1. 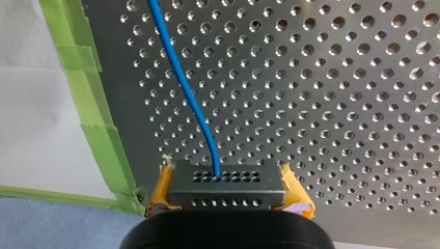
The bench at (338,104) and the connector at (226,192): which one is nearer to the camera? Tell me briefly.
I'd say the connector.
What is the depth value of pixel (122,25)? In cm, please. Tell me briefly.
It's about 26.7 cm away.
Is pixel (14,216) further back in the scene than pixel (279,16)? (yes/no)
yes
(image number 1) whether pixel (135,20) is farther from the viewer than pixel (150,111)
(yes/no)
no
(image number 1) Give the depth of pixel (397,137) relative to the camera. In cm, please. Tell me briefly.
The camera is 27.6 cm from pixel (397,137).
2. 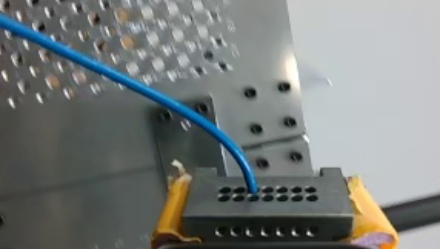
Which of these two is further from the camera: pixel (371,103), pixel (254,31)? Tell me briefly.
Pixel (371,103) is the farther one.
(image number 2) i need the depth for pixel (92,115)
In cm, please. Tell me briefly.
Maybe 37.2 cm.
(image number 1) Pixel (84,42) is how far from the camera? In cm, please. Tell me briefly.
The depth is 28.6 cm.
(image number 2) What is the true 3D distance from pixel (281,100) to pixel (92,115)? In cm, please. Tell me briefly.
It's about 15.2 cm.
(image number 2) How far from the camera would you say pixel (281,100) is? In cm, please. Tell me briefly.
It's roughly 38.7 cm from the lens.
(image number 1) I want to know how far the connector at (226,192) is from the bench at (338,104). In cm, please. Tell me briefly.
roughly 19.1 cm
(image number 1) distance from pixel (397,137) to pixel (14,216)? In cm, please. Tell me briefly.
Around 55.8 cm, point to point.
